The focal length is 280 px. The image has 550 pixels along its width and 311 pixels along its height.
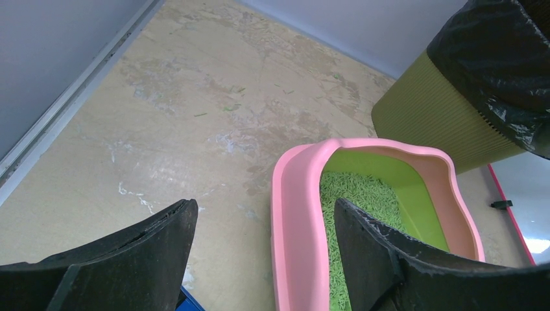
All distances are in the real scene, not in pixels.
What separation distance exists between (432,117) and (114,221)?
49.4 cm

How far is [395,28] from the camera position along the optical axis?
2.017 feet

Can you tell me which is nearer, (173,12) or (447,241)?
(447,241)

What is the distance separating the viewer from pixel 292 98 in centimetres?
54.6

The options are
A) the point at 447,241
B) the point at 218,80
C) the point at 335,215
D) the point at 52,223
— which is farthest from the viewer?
the point at 218,80

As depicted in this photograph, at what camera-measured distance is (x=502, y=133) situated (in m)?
0.350

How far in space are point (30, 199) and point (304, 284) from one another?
0.342 m

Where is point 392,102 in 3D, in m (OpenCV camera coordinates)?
(0.220, -0.109, 0.540)

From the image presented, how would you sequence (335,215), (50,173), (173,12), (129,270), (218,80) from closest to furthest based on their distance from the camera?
(129,270) → (335,215) → (50,173) → (218,80) → (173,12)

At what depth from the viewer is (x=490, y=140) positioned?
1.267 feet

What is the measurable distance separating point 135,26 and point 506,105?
598mm

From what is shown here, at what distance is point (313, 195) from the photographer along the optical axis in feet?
1.000

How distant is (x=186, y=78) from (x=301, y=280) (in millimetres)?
378

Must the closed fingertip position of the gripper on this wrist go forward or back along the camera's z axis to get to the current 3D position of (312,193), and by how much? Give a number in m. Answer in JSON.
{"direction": "forward", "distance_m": 0.158}

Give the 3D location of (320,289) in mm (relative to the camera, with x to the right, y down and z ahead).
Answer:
(40, 130, 273)

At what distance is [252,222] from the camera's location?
41.4 cm

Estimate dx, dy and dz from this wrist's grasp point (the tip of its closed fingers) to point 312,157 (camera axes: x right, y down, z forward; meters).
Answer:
(0.046, -0.026, 0.172)

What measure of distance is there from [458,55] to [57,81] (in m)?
0.590

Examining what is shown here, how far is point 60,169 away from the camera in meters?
0.359

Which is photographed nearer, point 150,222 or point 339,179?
point 150,222

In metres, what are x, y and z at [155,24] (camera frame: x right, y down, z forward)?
(-0.227, -0.246, 0.510)

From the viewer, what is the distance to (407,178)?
46.6 cm

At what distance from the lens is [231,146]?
1.496 ft

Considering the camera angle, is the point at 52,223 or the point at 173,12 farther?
the point at 173,12

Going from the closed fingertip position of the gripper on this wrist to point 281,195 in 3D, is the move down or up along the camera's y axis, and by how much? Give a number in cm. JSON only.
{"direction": "down", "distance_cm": 2.3}

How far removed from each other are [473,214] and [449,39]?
0.373 metres

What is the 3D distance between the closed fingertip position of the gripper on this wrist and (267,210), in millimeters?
288
